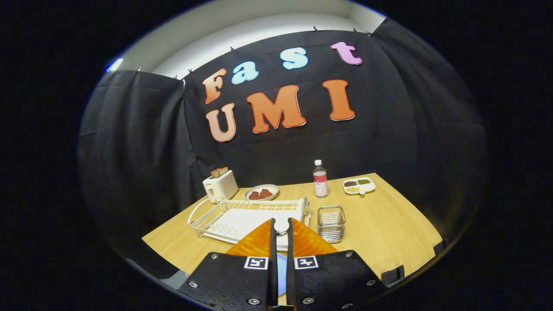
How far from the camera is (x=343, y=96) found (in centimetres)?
69.9

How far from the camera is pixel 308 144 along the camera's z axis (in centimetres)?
82.9

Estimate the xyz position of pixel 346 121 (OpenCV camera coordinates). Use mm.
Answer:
(386, -266, 737)

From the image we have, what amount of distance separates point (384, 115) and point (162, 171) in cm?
159.9

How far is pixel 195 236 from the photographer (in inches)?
15.56

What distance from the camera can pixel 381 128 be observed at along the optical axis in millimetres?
685

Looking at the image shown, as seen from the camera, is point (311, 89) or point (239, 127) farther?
point (239, 127)

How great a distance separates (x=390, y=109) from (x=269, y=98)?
0.78 metres

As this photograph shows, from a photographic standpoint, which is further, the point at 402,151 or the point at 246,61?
the point at 246,61

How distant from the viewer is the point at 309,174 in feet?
2.87

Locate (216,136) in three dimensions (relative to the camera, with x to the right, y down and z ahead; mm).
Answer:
(-482, -212, 977)

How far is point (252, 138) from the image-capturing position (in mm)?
909

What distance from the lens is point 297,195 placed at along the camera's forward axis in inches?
26.39

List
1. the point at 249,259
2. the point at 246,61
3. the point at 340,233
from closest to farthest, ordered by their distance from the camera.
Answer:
the point at 249,259 → the point at 340,233 → the point at 246,61

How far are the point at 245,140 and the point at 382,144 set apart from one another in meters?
0.90

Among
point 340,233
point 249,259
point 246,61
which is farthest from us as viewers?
point 246,61

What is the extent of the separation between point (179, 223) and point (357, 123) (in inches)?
44.87

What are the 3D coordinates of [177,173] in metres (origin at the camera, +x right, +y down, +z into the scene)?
(-0.830, 0.116, 0.914)

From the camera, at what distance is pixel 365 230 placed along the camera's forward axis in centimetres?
31.4

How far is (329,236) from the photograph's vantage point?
30.1 cm

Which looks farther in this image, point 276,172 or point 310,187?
point 276,172

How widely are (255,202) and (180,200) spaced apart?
824 millimetres

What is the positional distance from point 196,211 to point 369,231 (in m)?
0.78
